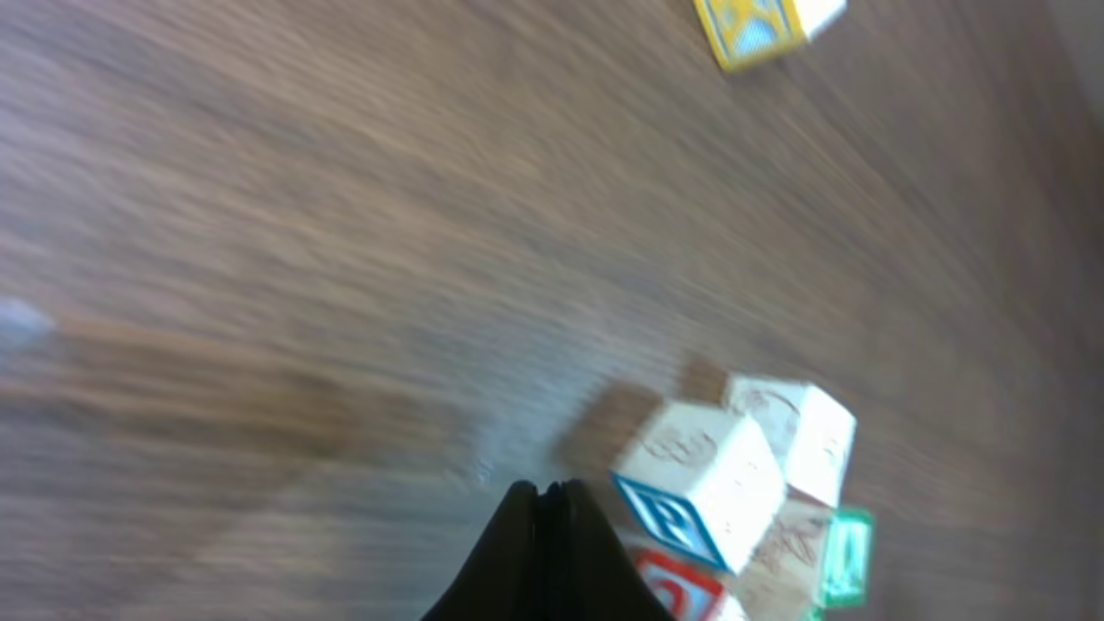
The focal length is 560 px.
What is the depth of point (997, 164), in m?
0.356
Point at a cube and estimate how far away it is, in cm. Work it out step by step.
Location: (699, 482)
Edges: (637, 437), (771, 521)
Span in the image = √((771 − 637)² + (521 − 437)²) = 158 px
Real span ≈ 4.2 cm
Depth = focal length × real span / span in the image = 560 × 4.2 / 158 = 14.9 cm
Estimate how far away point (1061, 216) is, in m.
0.454
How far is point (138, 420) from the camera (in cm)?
9.3
